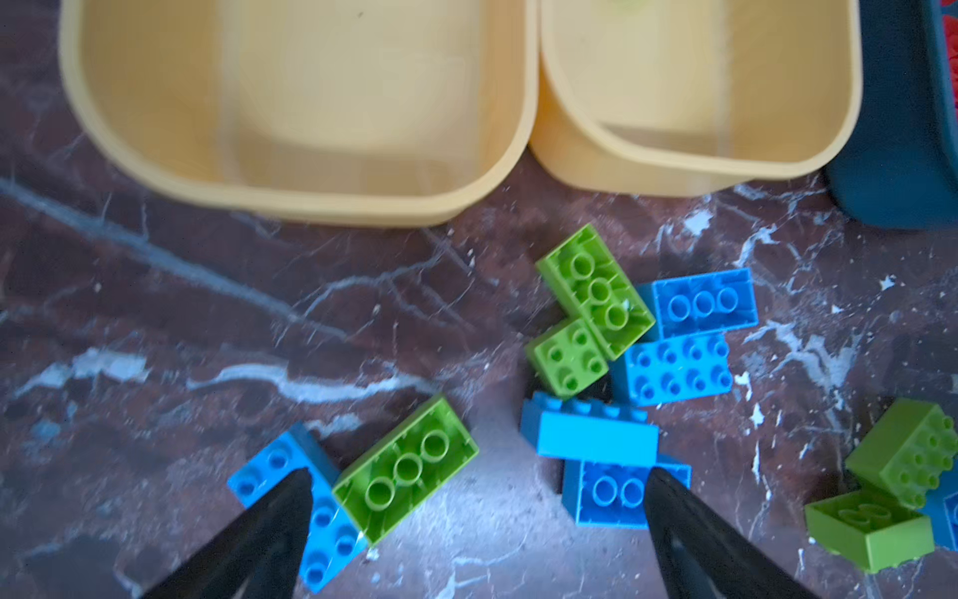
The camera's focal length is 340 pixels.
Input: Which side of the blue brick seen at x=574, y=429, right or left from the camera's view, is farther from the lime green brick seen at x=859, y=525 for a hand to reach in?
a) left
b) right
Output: a
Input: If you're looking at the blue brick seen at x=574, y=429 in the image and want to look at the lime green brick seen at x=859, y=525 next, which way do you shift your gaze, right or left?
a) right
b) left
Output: a
